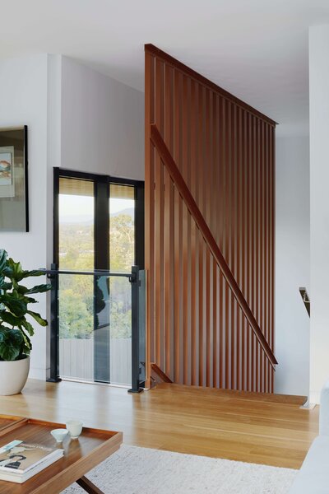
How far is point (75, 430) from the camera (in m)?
2.699
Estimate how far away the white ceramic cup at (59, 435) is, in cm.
262.7
